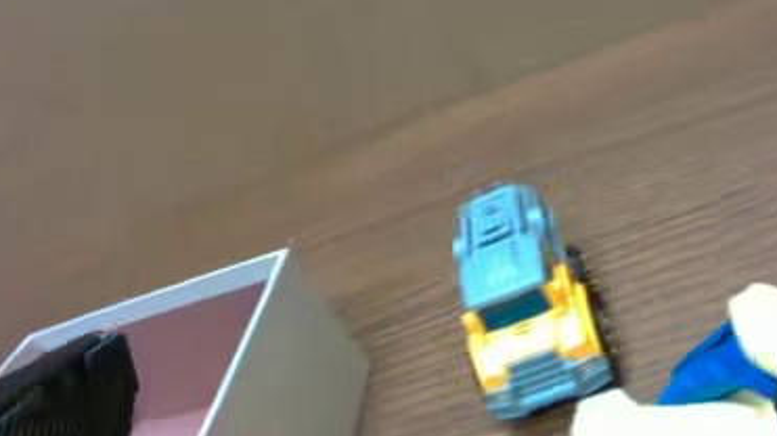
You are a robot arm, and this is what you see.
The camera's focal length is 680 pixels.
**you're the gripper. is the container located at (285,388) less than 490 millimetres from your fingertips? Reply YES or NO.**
YES.

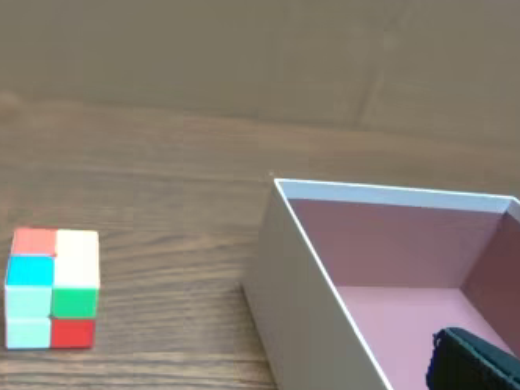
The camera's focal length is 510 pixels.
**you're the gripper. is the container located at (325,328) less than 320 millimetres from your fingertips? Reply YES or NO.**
YES.

